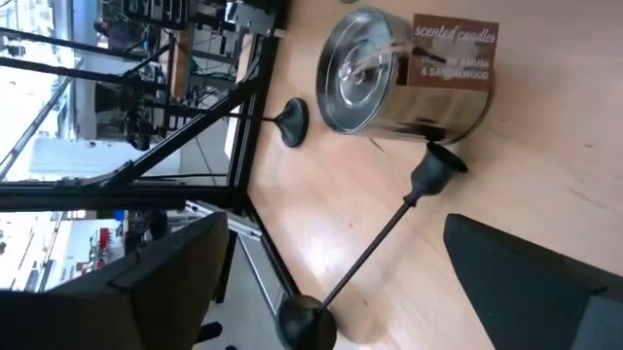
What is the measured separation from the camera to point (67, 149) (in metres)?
3.83

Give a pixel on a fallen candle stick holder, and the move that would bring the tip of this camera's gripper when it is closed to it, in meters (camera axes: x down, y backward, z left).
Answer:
[375,247], offset (0.044, -0.157, -0.044)

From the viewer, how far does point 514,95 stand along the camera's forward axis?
193 mm

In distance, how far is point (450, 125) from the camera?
0.20 m

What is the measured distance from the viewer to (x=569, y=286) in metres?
0.06

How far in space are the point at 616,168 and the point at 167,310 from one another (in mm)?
200

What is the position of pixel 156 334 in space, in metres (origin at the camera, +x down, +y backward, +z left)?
(0.035, -0.068, 0.033)

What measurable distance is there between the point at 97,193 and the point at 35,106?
4361 millimetres

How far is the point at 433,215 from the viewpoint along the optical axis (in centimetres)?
24.1

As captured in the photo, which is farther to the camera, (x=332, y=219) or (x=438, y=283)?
(x=332, y=219)

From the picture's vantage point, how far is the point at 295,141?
1.388 feet

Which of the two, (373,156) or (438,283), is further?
(373,156)

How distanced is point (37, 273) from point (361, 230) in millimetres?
4835

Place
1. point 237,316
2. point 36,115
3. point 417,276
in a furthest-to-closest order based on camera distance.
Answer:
point 36,115
point 237,316
point 417,276

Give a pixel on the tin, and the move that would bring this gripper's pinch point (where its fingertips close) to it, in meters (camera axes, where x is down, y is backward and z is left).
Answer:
(399, 82), offset (-0.066, -0.054, -0.035)

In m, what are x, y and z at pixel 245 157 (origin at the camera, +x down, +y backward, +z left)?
(-0.031, -0.577, 0.117)

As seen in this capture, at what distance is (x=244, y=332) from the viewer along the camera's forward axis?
9.163 ft

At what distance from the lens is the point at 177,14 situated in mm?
317

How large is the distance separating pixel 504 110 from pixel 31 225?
16.545 ft
